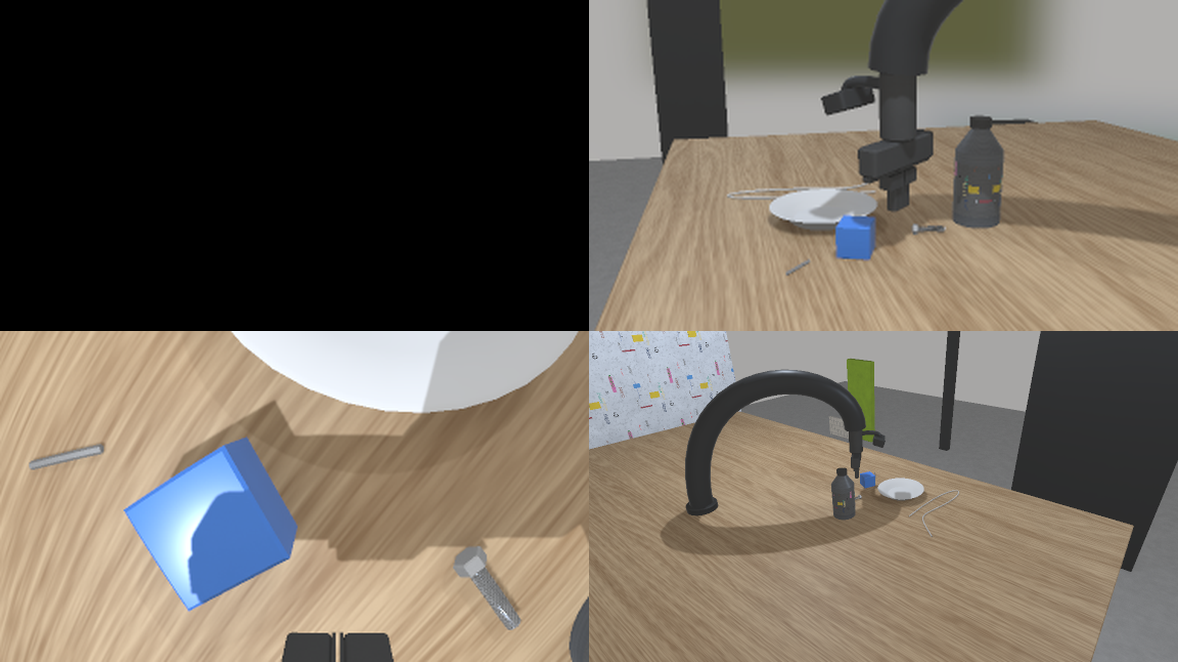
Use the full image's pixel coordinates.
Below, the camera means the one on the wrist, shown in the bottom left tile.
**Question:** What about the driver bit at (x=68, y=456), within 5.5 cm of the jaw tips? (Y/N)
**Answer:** N

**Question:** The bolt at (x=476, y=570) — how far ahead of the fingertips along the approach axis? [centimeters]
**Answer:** about 4.2 cm

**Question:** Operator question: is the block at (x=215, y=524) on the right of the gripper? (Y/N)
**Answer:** N

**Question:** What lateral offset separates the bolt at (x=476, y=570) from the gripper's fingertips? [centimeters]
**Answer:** right by 5.5 cm

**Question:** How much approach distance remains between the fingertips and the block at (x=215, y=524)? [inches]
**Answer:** about 0.5 in

